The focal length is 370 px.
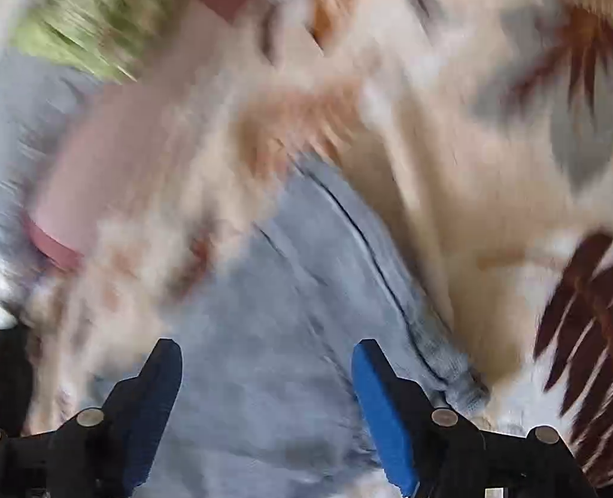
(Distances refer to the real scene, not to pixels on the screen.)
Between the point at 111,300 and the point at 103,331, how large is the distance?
0.048 metres

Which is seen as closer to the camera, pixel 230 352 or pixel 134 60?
pixel 230 352

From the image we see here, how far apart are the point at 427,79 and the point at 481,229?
112 mm

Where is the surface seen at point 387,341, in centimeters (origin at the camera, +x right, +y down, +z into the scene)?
(3.7, 4.1, 16.1)

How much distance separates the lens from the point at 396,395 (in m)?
0.089

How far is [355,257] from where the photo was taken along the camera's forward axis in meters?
0.184

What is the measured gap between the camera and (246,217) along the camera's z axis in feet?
0.989

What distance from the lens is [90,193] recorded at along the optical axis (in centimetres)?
66.0

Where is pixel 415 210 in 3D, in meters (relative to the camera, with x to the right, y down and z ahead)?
(0.057, -0.020, 0.185)

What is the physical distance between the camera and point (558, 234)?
132 mm

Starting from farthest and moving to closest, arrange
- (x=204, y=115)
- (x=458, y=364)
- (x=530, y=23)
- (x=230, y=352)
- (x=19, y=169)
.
(x=19, y=169), (x=204, y=115), (x=230, y=352), (x=530, y=23), (x=458, y=364)

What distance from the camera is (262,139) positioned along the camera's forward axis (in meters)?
0.325

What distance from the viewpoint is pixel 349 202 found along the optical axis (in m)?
0.194

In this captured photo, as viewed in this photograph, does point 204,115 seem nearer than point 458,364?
No

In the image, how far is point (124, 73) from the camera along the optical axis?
1.655 ft

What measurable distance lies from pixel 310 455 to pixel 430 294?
105 millimetres

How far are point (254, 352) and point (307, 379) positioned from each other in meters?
0.048

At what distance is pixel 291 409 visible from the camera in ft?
0.640

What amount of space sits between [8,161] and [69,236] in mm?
224

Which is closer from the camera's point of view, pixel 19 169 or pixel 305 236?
pixel 305 236

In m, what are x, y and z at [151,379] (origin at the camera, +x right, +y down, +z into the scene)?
(-0.041, 0.036, 0.089)

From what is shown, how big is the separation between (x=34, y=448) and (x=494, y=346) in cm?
16.3

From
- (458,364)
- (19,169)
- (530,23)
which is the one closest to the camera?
(458,364)
